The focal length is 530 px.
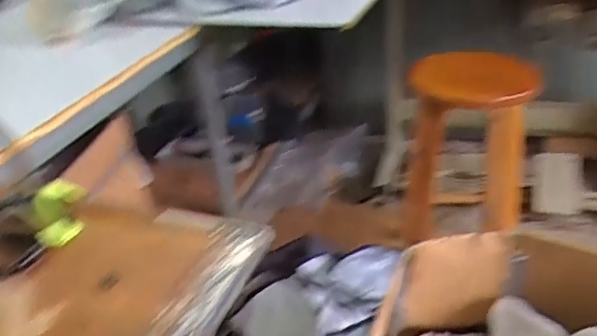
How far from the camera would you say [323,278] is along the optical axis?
1.224 metres

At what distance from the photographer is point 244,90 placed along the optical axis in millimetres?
2673

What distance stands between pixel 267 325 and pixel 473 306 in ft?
1.607

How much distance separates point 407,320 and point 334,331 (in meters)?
0.319

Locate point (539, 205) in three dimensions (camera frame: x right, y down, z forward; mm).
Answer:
(746, 115, 1651)

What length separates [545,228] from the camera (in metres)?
1.649

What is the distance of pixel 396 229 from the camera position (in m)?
1.654

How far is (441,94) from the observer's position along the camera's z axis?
1262 mm

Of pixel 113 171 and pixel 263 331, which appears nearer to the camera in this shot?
pixel 263 331

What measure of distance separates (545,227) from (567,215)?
0.100m

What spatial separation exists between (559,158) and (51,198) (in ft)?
5.357

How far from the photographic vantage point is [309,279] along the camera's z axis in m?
1.213

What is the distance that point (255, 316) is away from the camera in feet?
3.808

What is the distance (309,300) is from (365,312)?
13.3 centimetres

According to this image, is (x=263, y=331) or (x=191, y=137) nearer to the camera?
(x=263, y=331)

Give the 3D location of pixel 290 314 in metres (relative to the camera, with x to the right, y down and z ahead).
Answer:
(-0.016, 0.311, 1.130)

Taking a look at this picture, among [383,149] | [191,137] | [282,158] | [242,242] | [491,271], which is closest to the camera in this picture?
[242,242]

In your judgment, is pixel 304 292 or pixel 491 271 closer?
pixel 491 271

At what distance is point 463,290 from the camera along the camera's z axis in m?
0.810

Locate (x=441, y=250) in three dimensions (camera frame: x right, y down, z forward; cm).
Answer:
(20.8, 12.1, 77.6)

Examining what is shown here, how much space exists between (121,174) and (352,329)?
0.920m

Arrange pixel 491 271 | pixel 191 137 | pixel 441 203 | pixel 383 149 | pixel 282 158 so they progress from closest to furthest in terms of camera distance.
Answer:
1. pixel 491 271
2. pixel 441 203
3. pixel 191 137
4. pixel 282 158
5. pixel 383 149

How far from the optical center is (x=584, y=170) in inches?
68.85
